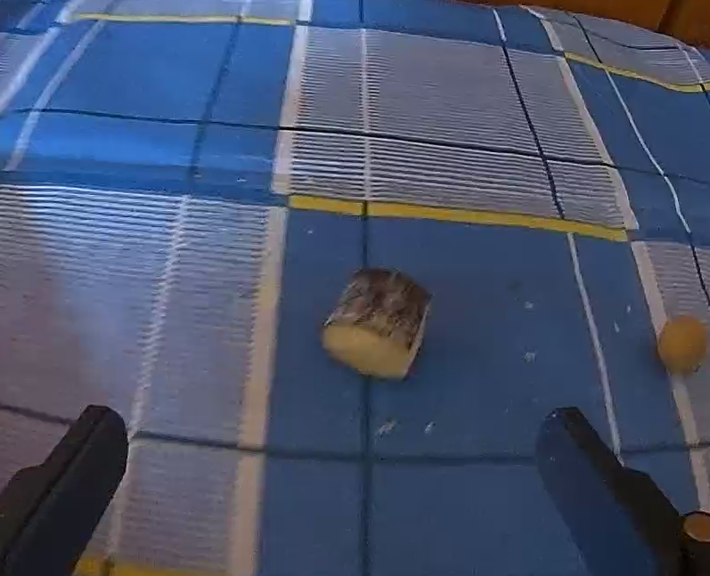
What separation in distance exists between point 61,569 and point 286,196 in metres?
0.183

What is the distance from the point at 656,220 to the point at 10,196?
31.6cm

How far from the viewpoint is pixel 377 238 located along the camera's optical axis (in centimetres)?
22.5

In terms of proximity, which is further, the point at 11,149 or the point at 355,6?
the point at 355,6

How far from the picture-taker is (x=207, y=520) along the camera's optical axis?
0.154 meters

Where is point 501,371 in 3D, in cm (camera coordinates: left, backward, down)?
(-5.4, -19.7, 3.1)

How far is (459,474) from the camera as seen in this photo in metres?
0.173

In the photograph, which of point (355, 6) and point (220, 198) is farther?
point (355, 6)

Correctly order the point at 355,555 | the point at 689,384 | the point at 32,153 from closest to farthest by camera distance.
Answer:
the point at 355,555
the point at 689,384
the point at 32,153

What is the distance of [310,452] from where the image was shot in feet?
0.564

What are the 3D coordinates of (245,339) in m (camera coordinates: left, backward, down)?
(0.039, -0.192, 0.019)

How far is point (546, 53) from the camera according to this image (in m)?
0.326

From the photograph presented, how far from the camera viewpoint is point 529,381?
19.6cm

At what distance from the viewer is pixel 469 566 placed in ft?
0.508

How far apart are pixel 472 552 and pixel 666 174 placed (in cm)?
23.6

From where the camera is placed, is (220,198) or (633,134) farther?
(633,134)

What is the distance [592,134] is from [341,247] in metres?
0.171

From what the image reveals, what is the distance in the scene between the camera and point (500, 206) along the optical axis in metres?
0.244

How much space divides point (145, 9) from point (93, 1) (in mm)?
49

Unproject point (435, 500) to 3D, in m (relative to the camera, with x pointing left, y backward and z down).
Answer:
(-0.026, -0.167, 0.069)

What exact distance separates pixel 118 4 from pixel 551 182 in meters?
0.304

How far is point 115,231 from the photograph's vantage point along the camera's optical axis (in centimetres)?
20.9

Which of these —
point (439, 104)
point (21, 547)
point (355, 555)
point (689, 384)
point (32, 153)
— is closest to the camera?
point (21, 547)
